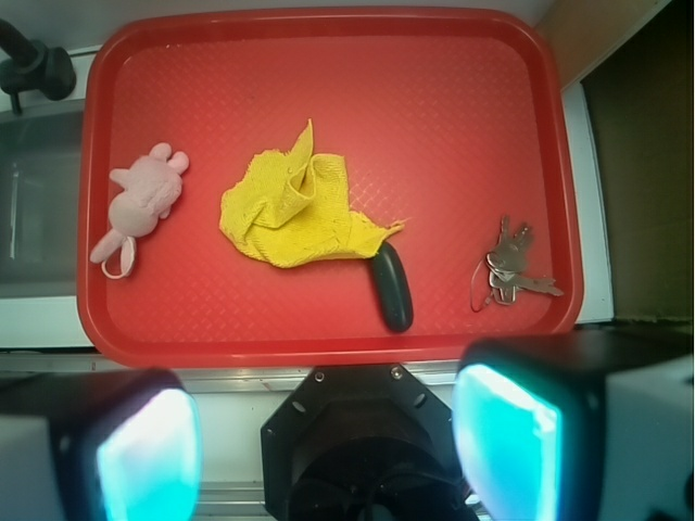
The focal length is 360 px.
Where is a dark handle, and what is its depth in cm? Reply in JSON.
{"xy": [391, 287], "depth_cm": 28.3}
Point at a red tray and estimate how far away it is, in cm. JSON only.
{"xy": [327, 65], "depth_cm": 31.2}
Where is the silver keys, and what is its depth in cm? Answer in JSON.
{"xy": [509, 264], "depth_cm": 28.9}
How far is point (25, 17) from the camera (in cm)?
28.1
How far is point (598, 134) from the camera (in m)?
0.308
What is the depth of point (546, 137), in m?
0.302
